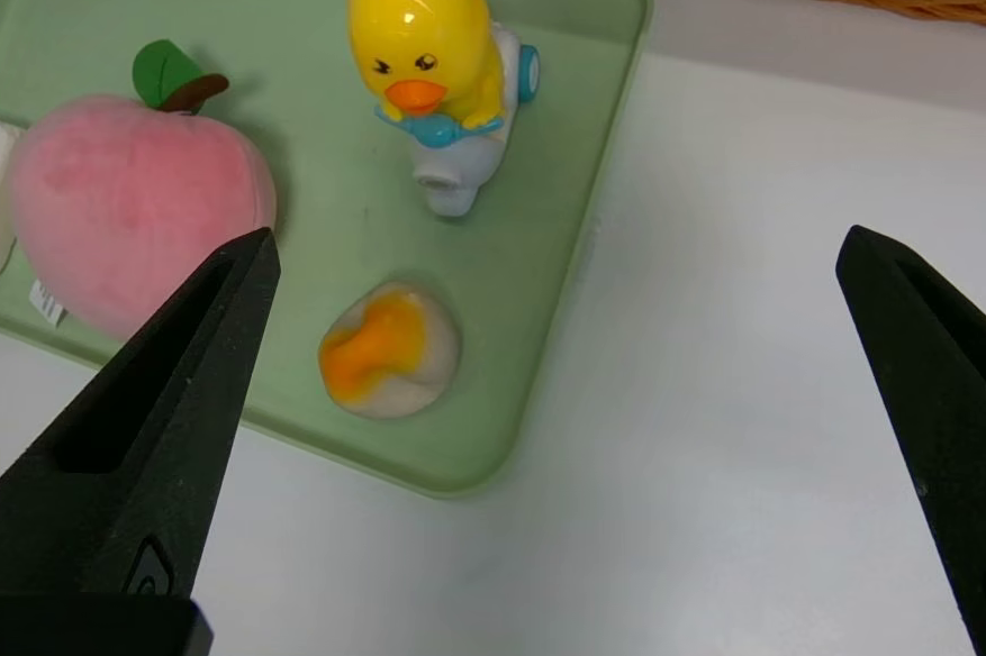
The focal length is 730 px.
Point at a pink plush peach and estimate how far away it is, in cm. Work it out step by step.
Location: (139, 183)
Opposite edges: (33, 268), (219, 123)
Size in pixels = sqrt((219 - 33)^2 + (268 - 123)^2) = 236 px
Real size: about 10.4 cm
Distance = focal length * real size / size in pixels = 730 * 10.4 / 236 = 32.2 cm
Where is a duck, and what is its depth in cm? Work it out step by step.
Location: (419, 17)
Opposite edges: (353, 54), (491, 21)
Size in pixels = sqrt((491 - 353)^2 + (54 - 21)^2) = 142 px
Real size: about 5.2 cm
Distance = focal length * real size / size in pixels = 730 * 5.2 / 142 = 26.7 cm
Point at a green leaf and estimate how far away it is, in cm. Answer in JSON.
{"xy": [164, 67], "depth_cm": 35.0}
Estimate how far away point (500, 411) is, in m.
0.33
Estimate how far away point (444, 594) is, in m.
0.32
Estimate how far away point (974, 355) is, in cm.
8.7
